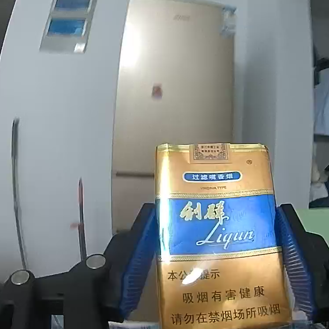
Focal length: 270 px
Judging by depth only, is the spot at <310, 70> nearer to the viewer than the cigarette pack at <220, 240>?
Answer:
Nope
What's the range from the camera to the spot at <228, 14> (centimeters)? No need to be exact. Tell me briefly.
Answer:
The spot at <228, 14> sits 114 centimeters from the camera.
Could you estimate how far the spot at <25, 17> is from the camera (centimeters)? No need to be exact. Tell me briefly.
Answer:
The spot at <25, 17> appears at a camera distance of 150 centimeters.
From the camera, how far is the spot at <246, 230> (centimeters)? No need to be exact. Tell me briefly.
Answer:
The z-distance from the camera to the spot at <246, 230> is 11 centimeters.
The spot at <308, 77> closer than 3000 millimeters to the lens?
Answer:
Yep
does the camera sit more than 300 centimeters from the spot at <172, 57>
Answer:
Nope
